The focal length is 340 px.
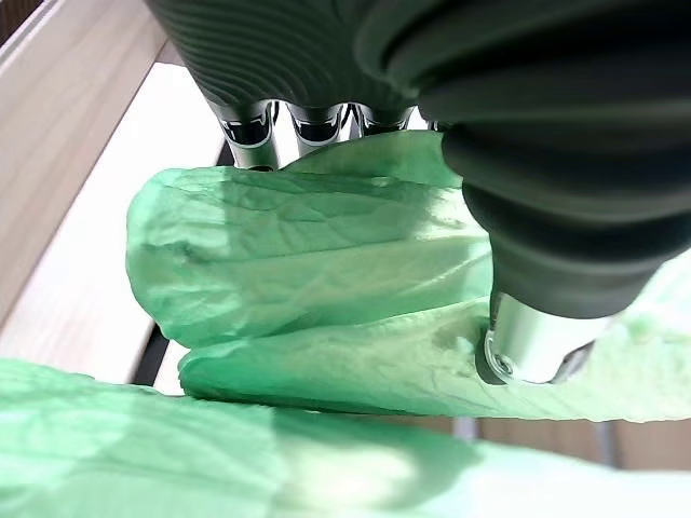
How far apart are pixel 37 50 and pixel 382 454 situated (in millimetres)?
187

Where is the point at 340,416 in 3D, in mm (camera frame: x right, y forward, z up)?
(-3, 108, -43)

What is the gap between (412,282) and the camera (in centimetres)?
10.5

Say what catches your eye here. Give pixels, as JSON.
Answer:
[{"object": "cabbage", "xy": [323, 291]}]

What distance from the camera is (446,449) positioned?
10.7 cm

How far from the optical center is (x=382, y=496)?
3.40 inches

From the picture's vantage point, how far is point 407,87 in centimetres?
6.2

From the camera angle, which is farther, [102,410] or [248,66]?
[102,410]

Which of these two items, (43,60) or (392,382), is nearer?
(392,382)

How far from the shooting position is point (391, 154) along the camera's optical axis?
0.117 metres

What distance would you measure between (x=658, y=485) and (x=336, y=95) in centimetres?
18.1

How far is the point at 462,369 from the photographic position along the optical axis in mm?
100

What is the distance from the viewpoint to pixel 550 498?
0.105 meters

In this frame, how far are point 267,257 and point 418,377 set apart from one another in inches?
2.33

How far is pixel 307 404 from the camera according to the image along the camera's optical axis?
0.106m

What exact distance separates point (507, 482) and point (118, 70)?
0.813 feet

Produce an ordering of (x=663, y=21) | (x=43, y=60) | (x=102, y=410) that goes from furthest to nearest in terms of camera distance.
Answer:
(x=43, y=60) → (x=102, y=410) → (x=663, y=21)

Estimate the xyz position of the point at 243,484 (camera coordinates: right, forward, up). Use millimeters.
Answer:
(-27, 87, -52)
